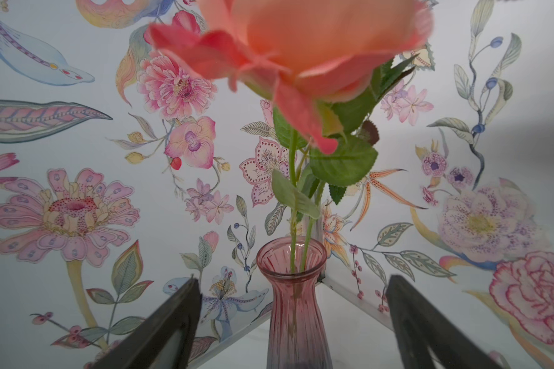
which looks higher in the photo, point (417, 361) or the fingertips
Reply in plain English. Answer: In the photo, the fingertips appear higher than point (417, 361).
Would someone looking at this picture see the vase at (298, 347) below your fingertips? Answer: Yes.
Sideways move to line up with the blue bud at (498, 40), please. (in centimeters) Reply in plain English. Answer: The left/right gap between the gripper fingers and the blue bud at (498, 40) measures 26.6 cm to the right.
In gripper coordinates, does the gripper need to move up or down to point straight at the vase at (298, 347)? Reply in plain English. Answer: For pointing at the vase at (298, 347), the required vertical shift in the gripper's frame is down.
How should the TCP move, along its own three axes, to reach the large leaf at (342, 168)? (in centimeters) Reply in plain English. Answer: Using the gripper's own axes, the move from the fingertips to the large leaf at (342, 168) is 3.6 cm to the right, 2.1 cm up and 8.2 cm forward.
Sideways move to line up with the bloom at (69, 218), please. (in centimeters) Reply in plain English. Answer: The left/right gap between the gripper fingers and the bloom at (69, 218) measures 33.9 cm to the left.
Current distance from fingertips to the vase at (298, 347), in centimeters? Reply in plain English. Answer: The vase at (298, 347) sits 23.0 cm from the gripper's fingertips.
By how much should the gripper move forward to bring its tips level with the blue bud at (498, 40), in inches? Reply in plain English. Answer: The forward offset of the blue bud at (498, 40) from the gripper's fingertips along the approach axis is 10.1 in.
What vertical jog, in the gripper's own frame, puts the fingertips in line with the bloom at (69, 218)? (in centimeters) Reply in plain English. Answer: The up/down offset of the bloom at (69, 218) from the tool axis, in the end effector's frame, is 11.0 cm down.
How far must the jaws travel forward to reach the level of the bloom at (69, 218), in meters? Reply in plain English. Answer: The gripper's remaining advance to be level with the bloom at (69, 218) is 0.189 m.
